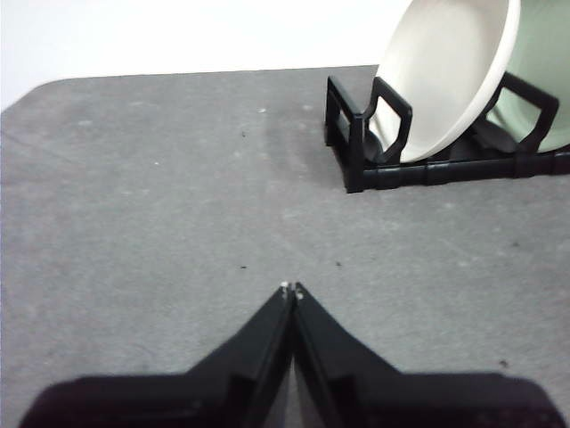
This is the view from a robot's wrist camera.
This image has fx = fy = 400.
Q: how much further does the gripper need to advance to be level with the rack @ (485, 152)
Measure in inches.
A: 12.0 in
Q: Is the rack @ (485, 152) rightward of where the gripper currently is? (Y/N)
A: Y
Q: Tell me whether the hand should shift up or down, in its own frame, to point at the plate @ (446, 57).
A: up
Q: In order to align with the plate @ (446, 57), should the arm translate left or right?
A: right
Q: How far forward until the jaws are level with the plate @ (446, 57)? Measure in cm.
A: 32.9 cm
